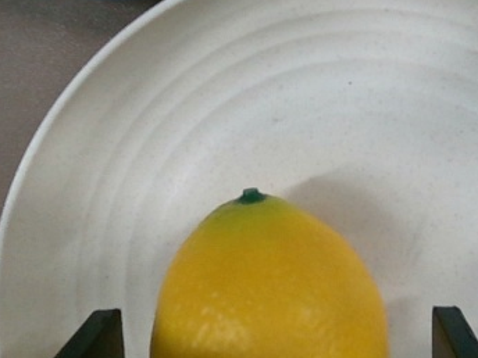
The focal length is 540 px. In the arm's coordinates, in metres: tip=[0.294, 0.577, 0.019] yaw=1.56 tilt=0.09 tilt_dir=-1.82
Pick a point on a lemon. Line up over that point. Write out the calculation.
Lemon: at (271, 355)
Where the gripper would land: (277, 318)
Offset right in the image ≈ 0.005 m
Offset up in the image ≈ 0.010 m (as if seen from straight overhead; perspective puts the point's pixel below the landing spot)
Image right, in the arm's axes = (cos(yaw), sin(yaw)) = (cos(1.56), sin(1.56)) = (0.011, 1.000)
Image up, in the arm's axes = (-sin(yaw), cos(yaw)) = (-1.000, 0.011)
Move = offset right × image right + offset up × image up = 0.005 × (0.011, 1.000) + 0.010 × (-1.000, 0.011) = (-0.010, 0.005) m
Goal = tip + move = (0.294, 0.577) + (-0.010, 0.005) = (0.284, 0.582) m
Distance to move = √((-0.010)² + 0.005²) = 0.011 m
Lined up before moving (within 0.02 m)? 0.011 < 0.02, so yes
